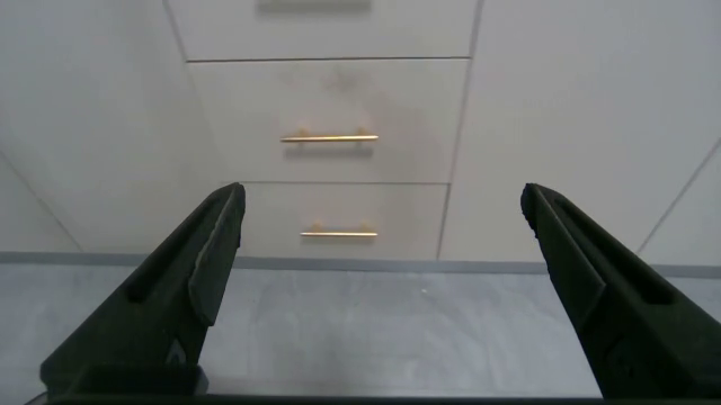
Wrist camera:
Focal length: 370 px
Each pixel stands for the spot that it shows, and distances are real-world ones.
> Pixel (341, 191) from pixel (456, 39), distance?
Straight line: 30.9 cm.
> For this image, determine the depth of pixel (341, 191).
I'd say 65.7 cm.
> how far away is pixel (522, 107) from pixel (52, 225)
Looks like 96.0 cm.
